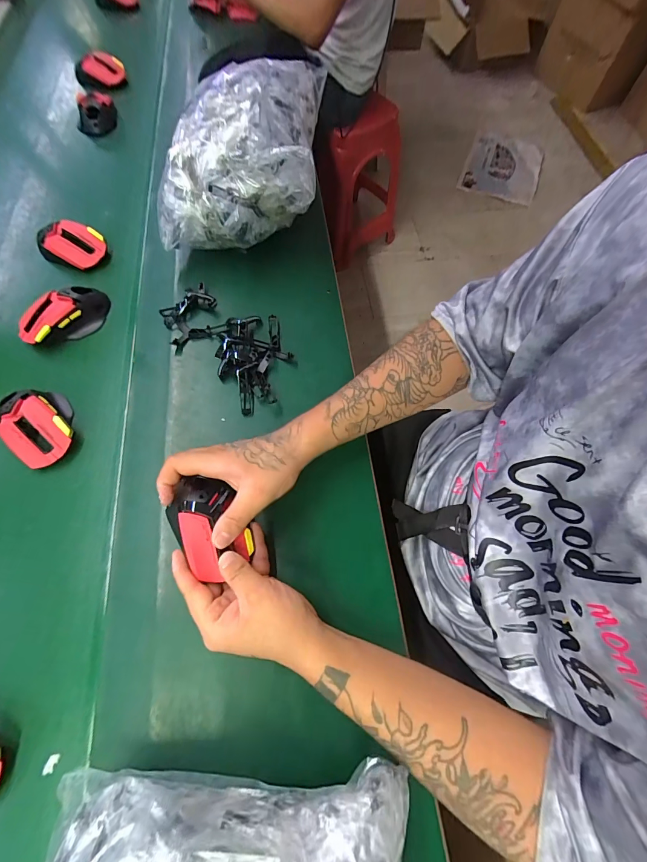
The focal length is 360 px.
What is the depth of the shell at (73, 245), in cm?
54.3
